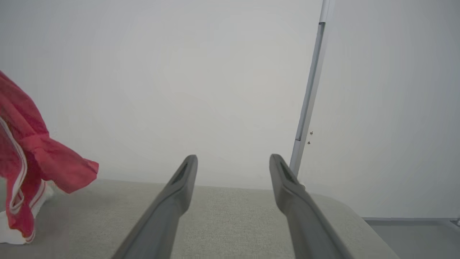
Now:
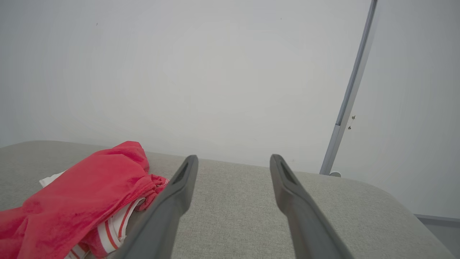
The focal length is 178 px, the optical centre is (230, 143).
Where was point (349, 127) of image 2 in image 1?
[308, 142]
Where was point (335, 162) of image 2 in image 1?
[298, 177]
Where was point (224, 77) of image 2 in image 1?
[185, 98]
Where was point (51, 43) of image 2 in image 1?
out of view
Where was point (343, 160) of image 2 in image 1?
[306, 173]
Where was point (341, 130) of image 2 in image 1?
[302, 145]
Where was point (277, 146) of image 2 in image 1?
[242, 164]
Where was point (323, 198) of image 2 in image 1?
[283, 219]
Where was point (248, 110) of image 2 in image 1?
[212, 130]
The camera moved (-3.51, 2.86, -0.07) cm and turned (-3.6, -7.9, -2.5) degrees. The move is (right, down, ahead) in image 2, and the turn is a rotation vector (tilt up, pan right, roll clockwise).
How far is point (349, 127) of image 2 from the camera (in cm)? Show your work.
In image 1: (308, 142)
Lens distortion: small
Corrected for the turn = (308, 142) rotated by (3.6, 7.9, 2.5) degrees = (340, 135)
Disparity in x = 340 - 349 = -9 px, too small to triangulate
Depth ≈ 62.6 cm
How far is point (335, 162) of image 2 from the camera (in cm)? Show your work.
In image 1: (298, 177)
Lens distortion: small
Corrected for the turn = (298, 177) rotated by (3.6, 7.9, 2.5) degrees = (326, 171)
Disparity in x = 326 - 335 = -9 px, too small to triangulate
Depth ≈ 68.4 cm
